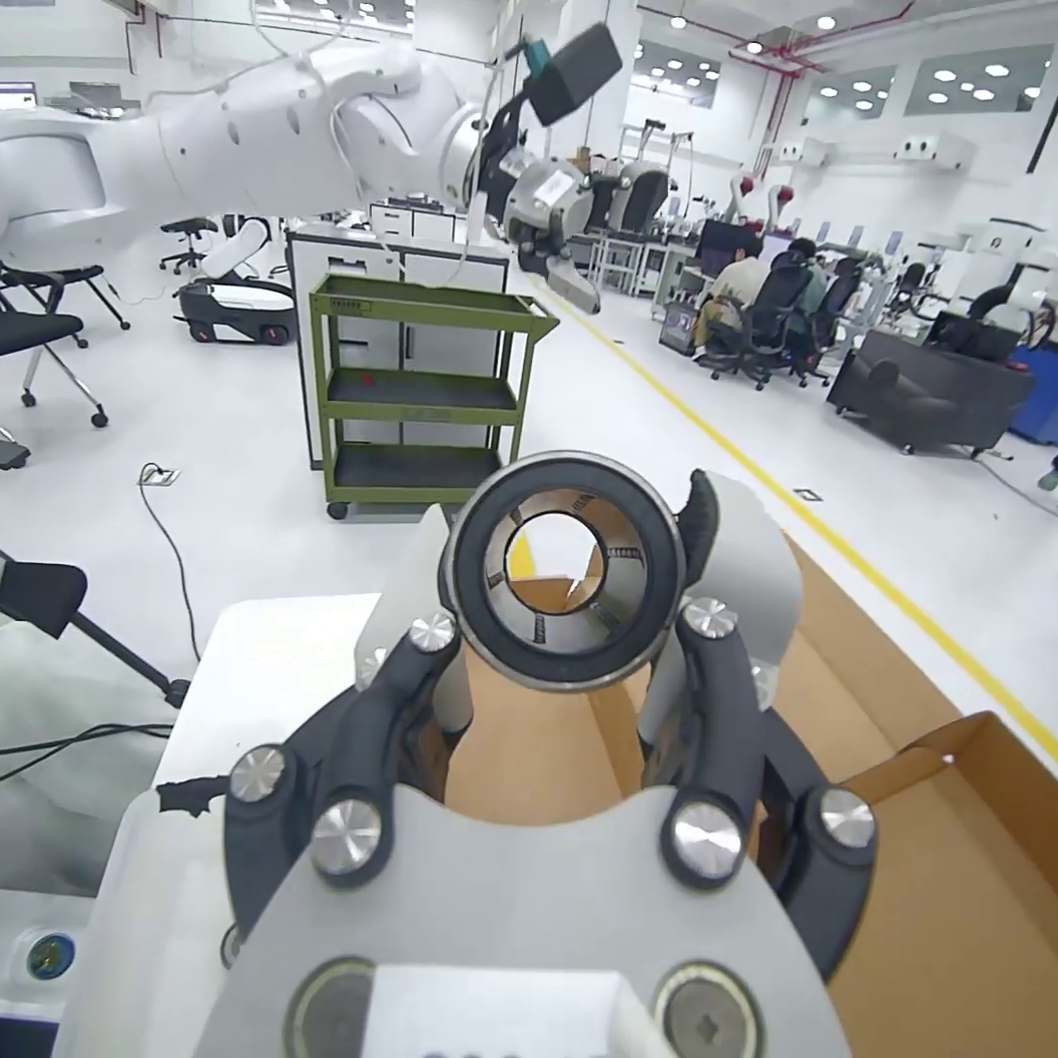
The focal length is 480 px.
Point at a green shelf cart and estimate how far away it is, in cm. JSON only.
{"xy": [361, 472], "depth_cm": 164.3}
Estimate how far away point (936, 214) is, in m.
4.660
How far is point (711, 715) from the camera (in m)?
0.071
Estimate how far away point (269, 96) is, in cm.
34.6
